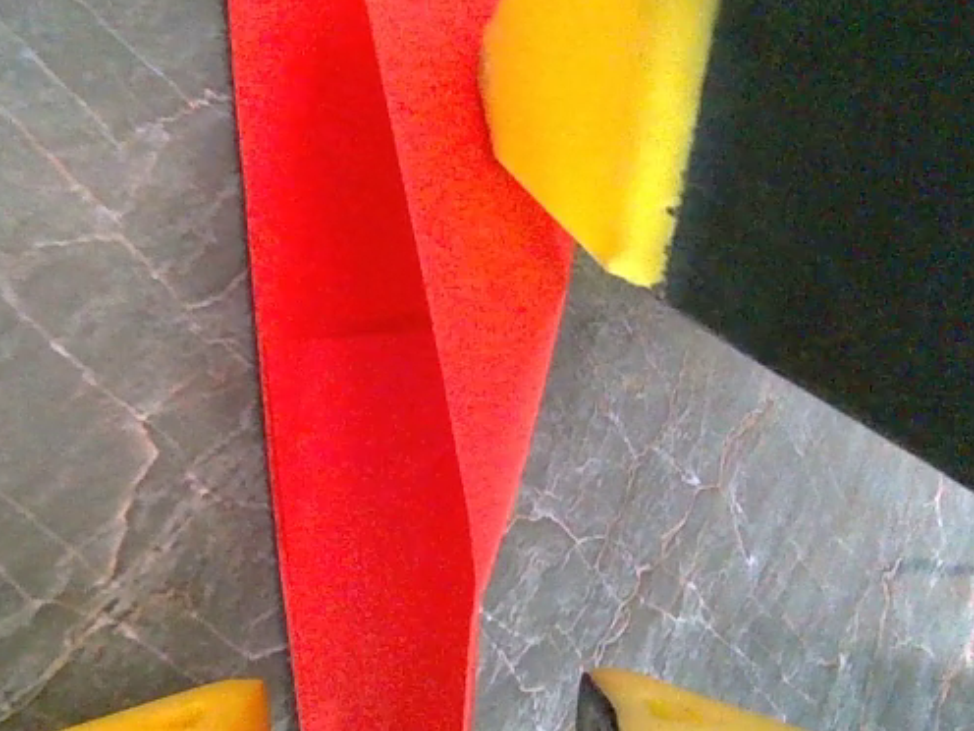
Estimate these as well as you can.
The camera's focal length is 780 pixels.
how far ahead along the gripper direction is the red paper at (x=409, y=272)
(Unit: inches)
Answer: 1.6 in
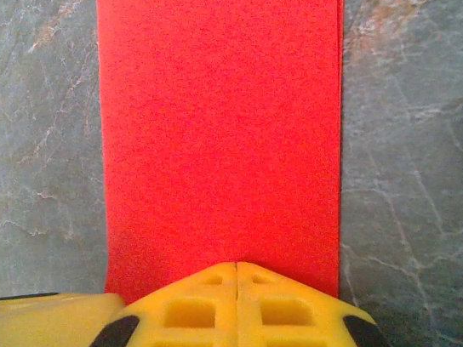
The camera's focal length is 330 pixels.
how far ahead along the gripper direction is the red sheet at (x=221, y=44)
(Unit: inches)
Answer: 0.4 in
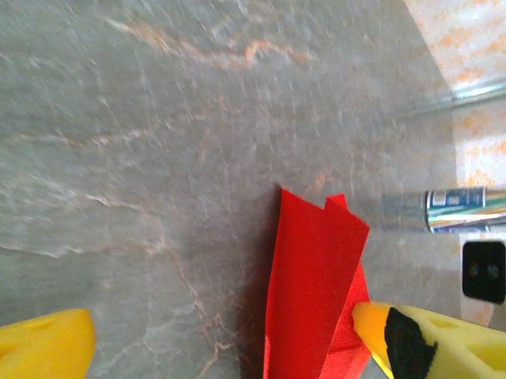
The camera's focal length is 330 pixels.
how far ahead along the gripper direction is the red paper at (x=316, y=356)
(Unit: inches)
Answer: 1.7 in
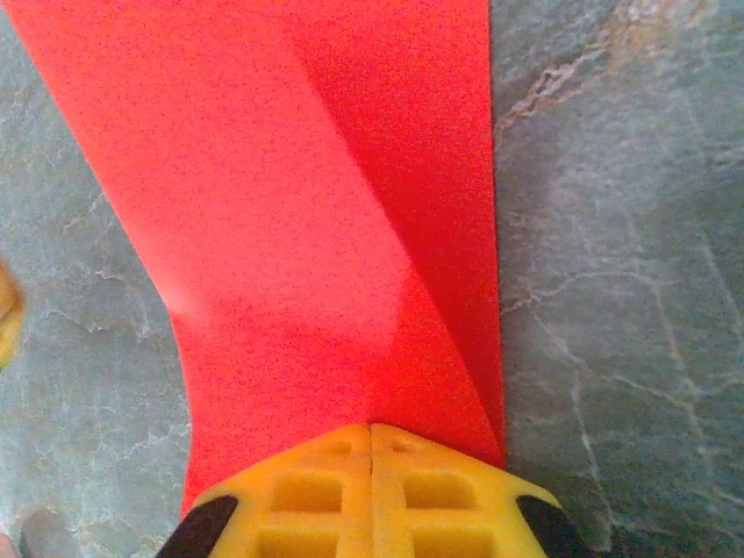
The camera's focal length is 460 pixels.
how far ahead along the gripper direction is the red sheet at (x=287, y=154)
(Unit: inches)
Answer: 1.1 in
